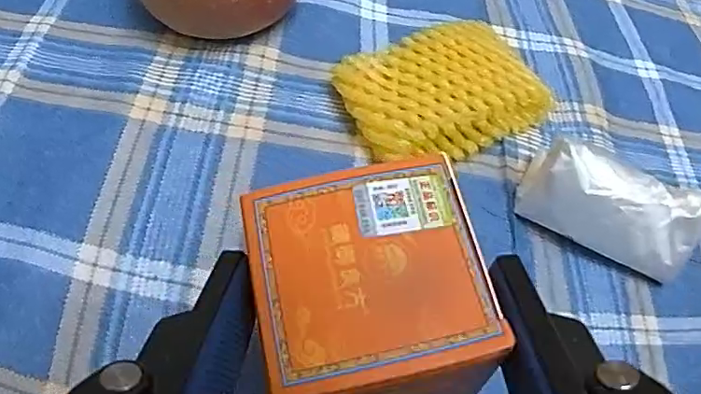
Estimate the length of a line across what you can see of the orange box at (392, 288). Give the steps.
Physical size ≈ 4.4 cm
Edge pixels: (258, 318), (485, 268)
Size in pixels = √((485 - 258)² + (318 - 268)²) = 232 px
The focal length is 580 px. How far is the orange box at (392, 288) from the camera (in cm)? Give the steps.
Distance = focal length × physical size / size in pixels = 580 × 4.4 / 232 = 11.0 cm
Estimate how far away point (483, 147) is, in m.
0.227
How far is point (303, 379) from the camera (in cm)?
9.3
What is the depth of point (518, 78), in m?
0.231
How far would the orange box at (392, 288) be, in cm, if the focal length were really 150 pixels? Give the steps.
Distance = focal length × physical size / size in pixels = 150 × 4.4 / 232 = 2.8 cm
